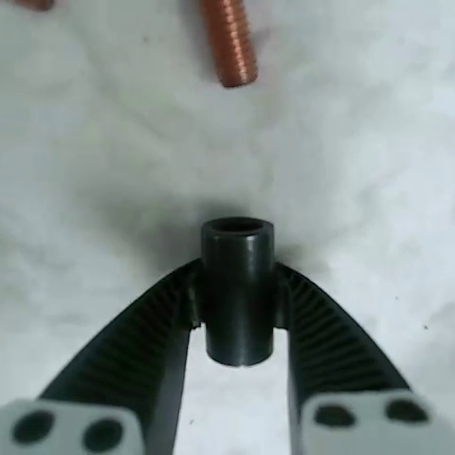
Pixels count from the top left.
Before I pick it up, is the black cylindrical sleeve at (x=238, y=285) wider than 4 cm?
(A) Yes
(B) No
(B) No
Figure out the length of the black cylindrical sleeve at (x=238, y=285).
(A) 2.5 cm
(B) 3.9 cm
(B) 3.9 cm
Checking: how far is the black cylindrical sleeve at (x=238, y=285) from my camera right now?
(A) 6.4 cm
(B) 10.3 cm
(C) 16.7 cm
(B) 10.3 cm
